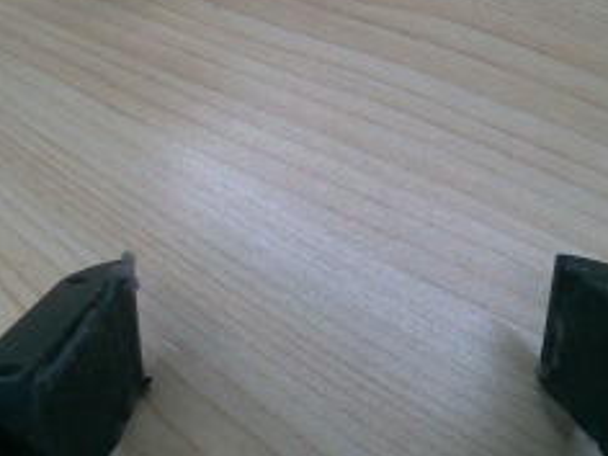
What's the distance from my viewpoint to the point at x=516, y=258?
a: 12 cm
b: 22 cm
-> a
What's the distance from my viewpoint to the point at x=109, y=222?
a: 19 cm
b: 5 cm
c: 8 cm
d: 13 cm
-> d
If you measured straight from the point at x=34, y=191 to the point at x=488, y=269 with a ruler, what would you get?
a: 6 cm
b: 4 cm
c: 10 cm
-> c
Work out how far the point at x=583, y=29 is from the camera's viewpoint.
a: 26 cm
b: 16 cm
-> b
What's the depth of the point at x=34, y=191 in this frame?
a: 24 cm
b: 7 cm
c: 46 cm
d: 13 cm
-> d
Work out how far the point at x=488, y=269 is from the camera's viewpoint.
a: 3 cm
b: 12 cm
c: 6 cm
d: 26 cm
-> b
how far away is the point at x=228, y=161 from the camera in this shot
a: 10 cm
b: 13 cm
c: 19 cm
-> b
